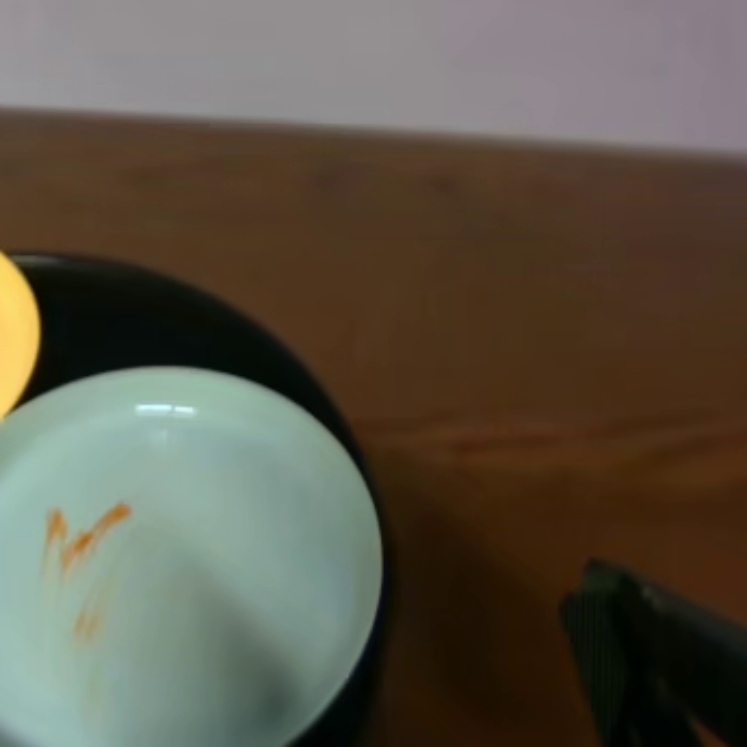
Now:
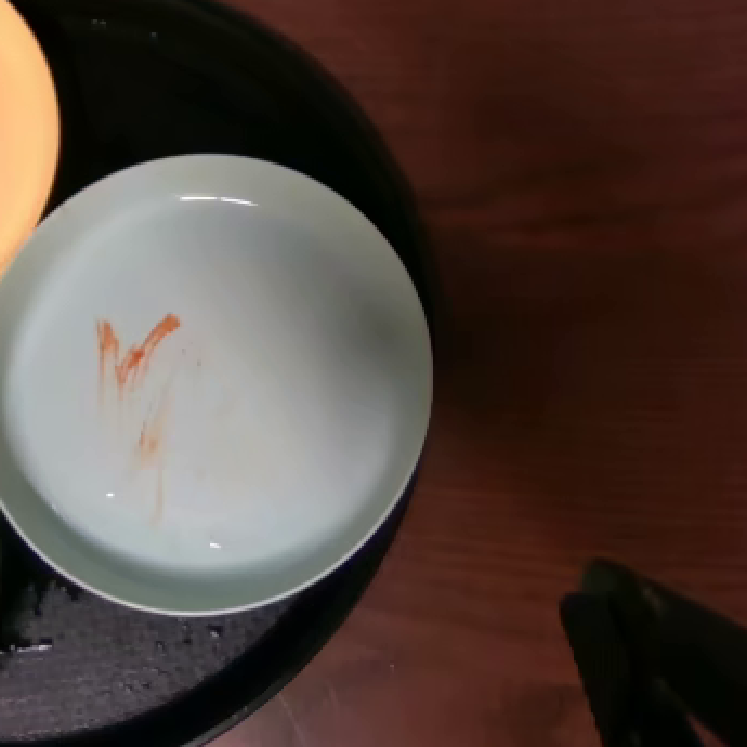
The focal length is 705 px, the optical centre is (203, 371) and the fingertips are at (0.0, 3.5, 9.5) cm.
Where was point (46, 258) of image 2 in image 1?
[6, 450]
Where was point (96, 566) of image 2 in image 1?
out of view
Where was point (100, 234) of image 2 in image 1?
[62, 433]
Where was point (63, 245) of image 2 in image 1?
[25, 440]
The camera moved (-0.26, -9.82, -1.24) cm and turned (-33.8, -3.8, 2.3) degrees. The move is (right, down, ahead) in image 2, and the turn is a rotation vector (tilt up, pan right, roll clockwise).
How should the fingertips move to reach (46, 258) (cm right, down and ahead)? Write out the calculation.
Same point in image 1: (6, 450)
Lens distortion: small
Without the rotation = (6, 450) rotated by (33.8, 3.8, -2.3) degrees = (32, 16)
Parallax in y = 16 − 258 = -242 px
Pixels from centre = 16 − 371 = -355 px
Depth = (focal length × move down − pixels from centre × move ahead) / parallax = (705 × (-9.82) − (-355) × (-1.24)) / (-242) = (-6923.1 − 440.2) / (-242) = -7363.3 / (-242) = 30.4 cm
Right of the camera = (x − centre x) × depth / focal length = (46 − 203) × 30.4 / 705 = -6.8 cm
Down from the camera = (y − centre y) × depth / focal length = (258 − 371) × 30.4 / 705 = -4.9 cm
From the fingertips = (right, down, depth) − fingertips = (-6.8, -4.9, 30.4) − (0.0, 3.5, 9.5) = (-6.8, -8.4, 20.9) cm
Is that point where the fingertips would close? no
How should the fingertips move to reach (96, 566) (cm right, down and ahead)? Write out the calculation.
Same point in image 1: out of view, so can't triangulate
Depth ≈ 27.9 cm
Right of the camera = (x − centre x) × depth / focal length = (96 − 203) × 27.9 / 705 = -4.2 cm
Down from the camera = (y − centre y) × depth / focal length = (566 − 371) × 27.9 / 705 = 7.7 cm
From the fingertips = (right, down, depth) − fingertips = (-4.2, 7.7, 27.9) − (0.0, 3.5, 9.5) = (-4.2, 4.2, 18.4) cm
Is that point where the fingertips would close? no
